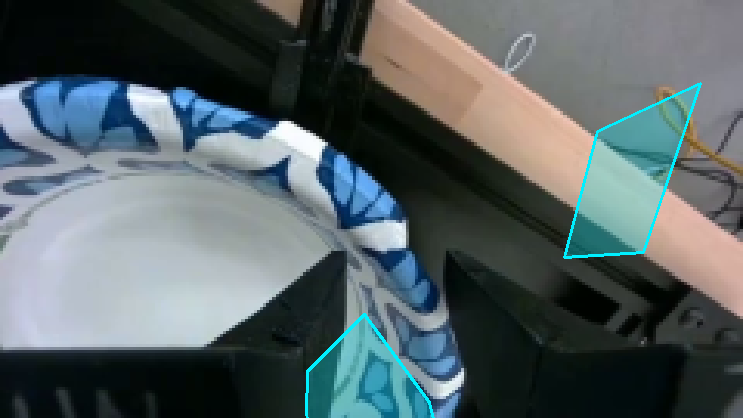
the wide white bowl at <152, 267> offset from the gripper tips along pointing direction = 2.1 centimetres
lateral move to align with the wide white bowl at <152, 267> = 8.7 centimetres to the left
